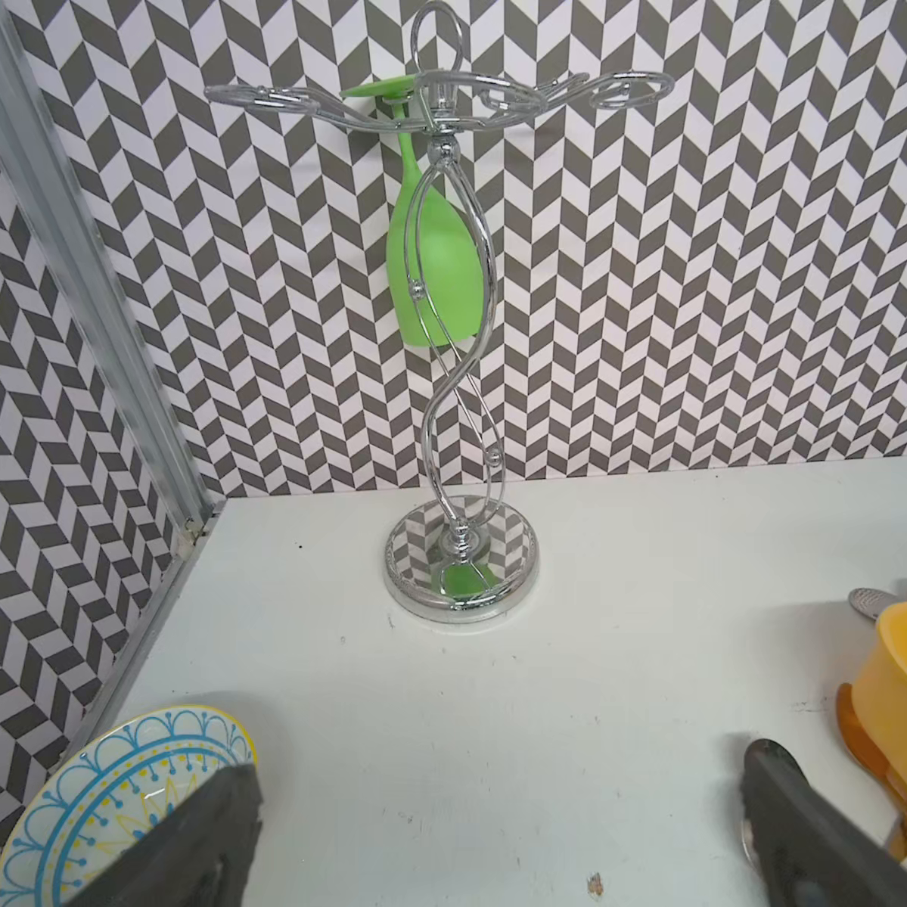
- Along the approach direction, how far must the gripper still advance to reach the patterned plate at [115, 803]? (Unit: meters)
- About 0.127 metres.
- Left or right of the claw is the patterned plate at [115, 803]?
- From what I can see, left.
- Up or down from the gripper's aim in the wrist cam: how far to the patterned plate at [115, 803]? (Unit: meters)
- The patterned plate at [115, 803] is 0.204 metres down.
